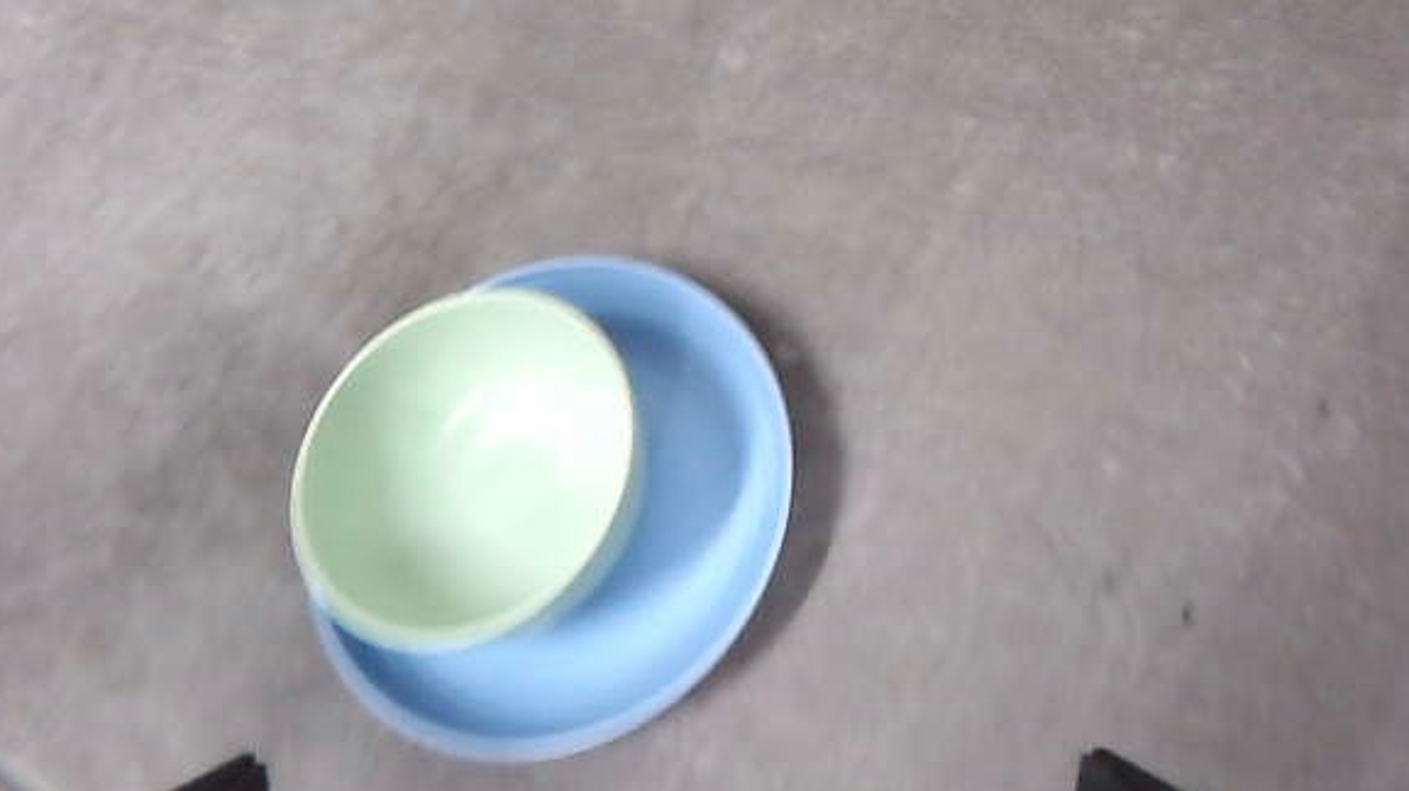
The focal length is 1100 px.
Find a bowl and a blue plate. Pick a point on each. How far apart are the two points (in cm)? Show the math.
Bowl: at (465, 472), depth ≈ 43.6 cm
Blue plate: at (562, 687), depth ≈ 40.0 cm
Offset in the image plane ≈ 9.1 cm
Depth offset = 43.6 - 40.0 = 3.6 cm
Straight-line distance = √(offset in the image plane² + depth offset²) = √(9.1² + 3.6²) = 9.8 cm
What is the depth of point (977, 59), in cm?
43.2
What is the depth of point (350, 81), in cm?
55.0
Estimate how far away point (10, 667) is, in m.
0.51
